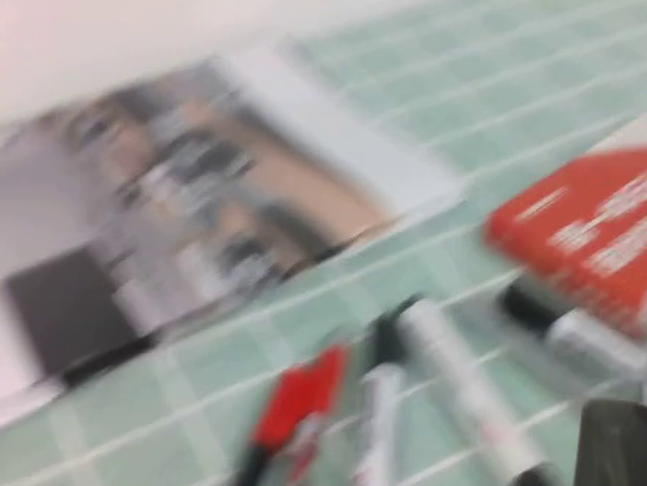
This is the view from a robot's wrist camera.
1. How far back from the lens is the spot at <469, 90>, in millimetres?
587
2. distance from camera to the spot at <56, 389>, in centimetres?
39.9
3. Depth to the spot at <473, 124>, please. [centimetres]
55.6
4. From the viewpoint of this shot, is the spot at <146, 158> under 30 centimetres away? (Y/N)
N
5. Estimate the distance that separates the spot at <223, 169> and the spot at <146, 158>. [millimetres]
48
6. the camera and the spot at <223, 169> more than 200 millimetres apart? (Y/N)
Y
